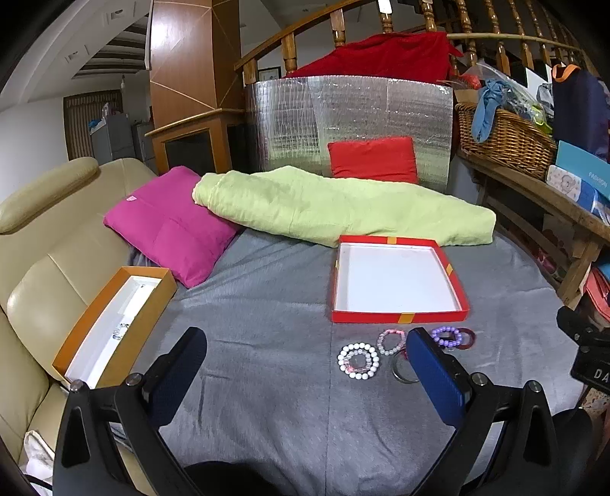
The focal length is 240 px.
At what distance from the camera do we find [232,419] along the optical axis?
10.84 inches

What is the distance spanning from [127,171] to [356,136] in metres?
1.097

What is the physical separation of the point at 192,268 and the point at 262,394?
0.364 metres

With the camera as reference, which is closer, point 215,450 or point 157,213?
point 215,450

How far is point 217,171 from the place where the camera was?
96.8 centimetres

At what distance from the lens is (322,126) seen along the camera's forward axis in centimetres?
99.6

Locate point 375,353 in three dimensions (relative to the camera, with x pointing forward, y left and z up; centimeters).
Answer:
(34.3, -11.4, -14.6)

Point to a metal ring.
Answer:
(402, 372)

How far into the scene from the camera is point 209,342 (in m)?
0.392

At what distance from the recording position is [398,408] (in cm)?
26.6

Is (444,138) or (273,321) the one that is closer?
(273,321)

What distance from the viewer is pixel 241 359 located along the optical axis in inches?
14.17

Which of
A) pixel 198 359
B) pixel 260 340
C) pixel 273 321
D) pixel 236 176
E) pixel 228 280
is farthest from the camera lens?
pixel 236 176

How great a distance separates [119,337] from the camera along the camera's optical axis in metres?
0.387

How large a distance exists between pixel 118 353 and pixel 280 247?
1.593ft

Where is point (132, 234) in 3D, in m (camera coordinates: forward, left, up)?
(0.516, 0.474, 0.075)

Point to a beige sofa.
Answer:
[46, 244]

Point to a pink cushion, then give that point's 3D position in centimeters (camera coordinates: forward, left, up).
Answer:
(172, 225), at (55.3, 35.6, 9.7)

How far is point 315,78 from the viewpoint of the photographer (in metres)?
0.838

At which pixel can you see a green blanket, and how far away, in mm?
(335, 206), 618 mm

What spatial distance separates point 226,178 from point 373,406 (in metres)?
0.651

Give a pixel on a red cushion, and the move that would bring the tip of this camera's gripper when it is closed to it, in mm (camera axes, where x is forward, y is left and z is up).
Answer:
[373,158], offset (841, -318, 508)
